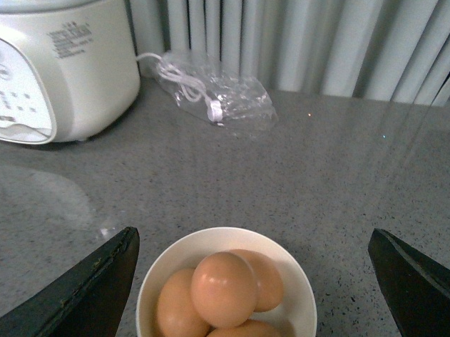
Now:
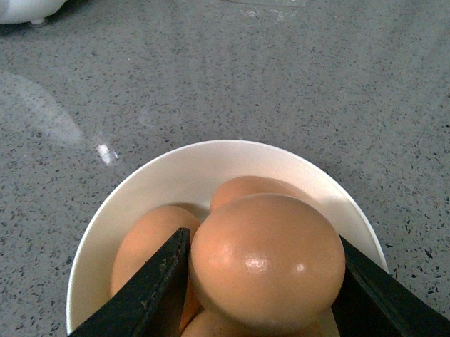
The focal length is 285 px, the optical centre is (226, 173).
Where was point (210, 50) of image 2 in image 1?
[206, 162]
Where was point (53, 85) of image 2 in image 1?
[96, 186]
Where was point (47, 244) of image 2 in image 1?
hidden
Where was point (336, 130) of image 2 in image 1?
[293, 218]
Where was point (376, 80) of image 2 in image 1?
[319, 183]
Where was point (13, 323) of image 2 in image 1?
out of view
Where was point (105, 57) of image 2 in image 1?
[132, 166]
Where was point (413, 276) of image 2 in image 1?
[343, 313]
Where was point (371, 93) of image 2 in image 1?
[315, 192]
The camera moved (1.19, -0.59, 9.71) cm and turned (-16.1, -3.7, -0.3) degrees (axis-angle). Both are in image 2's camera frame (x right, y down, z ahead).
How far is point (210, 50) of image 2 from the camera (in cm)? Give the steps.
Same point in image 1: (206, 162)
Lens distortion: small
Corrected for the turn = (206, 162) rotated by (16.1, 3.7, 0.3) degrees = (224, 79)
Disparity in y = 79 - 50 = 29 px
Pixels from centre = 79 - 173 = -94 px
Depth = (focal length · move down - pixels from centre · move ahead) / disparity = (285 · (-0.59) - (-94) · 9.71) / 29 = (-168.15 - (-912.74)) / 29 = 744.59 / 29 = 25.7 cm
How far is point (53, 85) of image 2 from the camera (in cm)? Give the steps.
Same point in image 1: (96, 186)
Lens distortion: small
Corrected for the turn = (96, 186) rotated by (16.1, 3.7, 0.3) degrees = (115, 105)
Disparity in x = 115 - 53 = 62 px
Pixels from centre = 115 - 226 = -111 px
Depth = (focal length · move right - pixels from centre · move ahead) / disparity = (285 · 1.19 - (-111) · 9.71) / 62 = (339.15 - (-1077.81)) / 62 = 1416.96 / 62 = 22.9 cm
